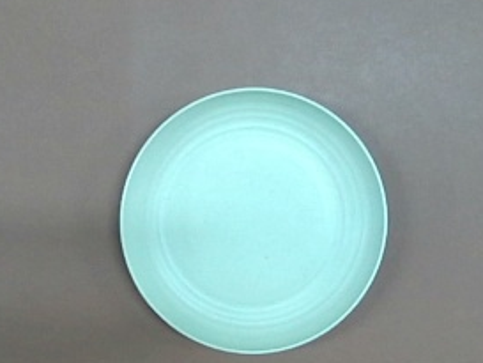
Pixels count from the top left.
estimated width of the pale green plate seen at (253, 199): 22 cm
